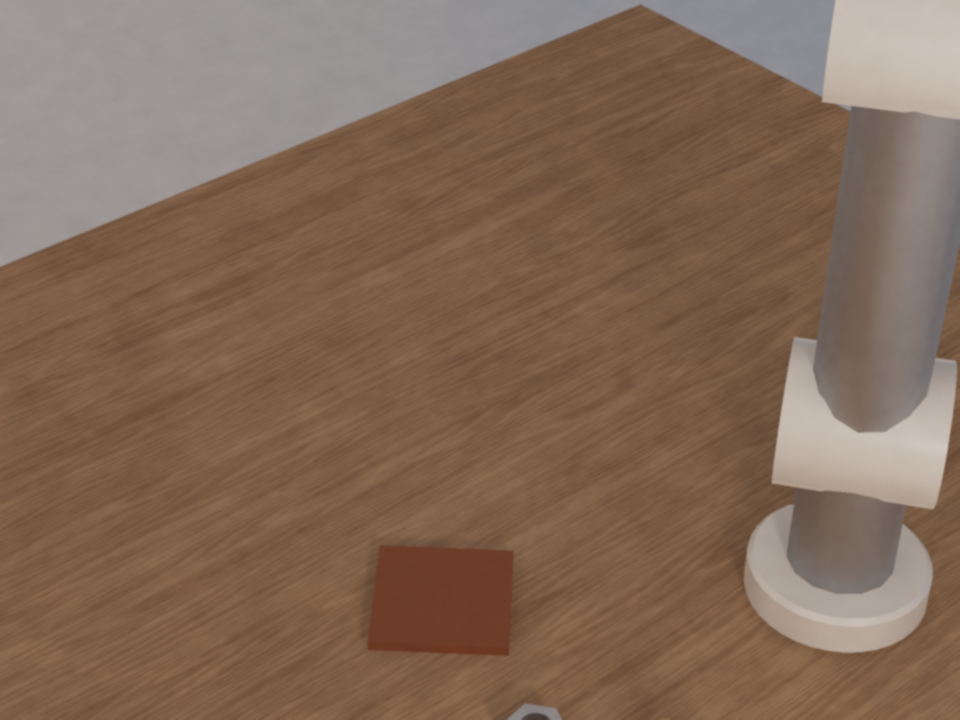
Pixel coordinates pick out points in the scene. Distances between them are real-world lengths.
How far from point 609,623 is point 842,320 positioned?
32.1cm

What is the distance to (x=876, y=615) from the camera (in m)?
1.42

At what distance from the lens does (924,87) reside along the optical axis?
1.11 meters

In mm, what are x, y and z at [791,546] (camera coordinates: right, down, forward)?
(234, 140, 1458)

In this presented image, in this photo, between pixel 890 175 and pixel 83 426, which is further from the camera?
pixel 83 426

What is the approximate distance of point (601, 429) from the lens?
1646 mm

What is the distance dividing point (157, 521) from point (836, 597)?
0.54m

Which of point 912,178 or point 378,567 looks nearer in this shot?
point 912,178

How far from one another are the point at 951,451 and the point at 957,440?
0.02 meters

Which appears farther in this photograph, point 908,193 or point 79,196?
point 79,196

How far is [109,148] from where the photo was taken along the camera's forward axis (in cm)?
351.7

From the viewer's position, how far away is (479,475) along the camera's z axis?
1.60 m

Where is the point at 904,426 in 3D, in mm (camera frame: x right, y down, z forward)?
(293, 46, 1337)

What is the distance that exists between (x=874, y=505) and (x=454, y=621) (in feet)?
1.05

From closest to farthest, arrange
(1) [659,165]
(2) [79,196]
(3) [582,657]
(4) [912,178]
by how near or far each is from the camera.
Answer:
(4) [912,178] → (3) [582,657] → (1) [659,165] → (2) [79,196]

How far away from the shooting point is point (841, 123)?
6.746ft

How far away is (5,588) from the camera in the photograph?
148.5cm

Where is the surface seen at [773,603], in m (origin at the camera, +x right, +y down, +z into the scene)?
(0.218, 0.181, 1.444)

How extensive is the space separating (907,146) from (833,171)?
2.728ft

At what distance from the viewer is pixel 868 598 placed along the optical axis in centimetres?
143.8

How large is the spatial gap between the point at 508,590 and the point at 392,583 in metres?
0.09

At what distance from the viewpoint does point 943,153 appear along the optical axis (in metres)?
1.16

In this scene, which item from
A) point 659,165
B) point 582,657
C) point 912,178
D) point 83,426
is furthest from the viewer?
point 659,165
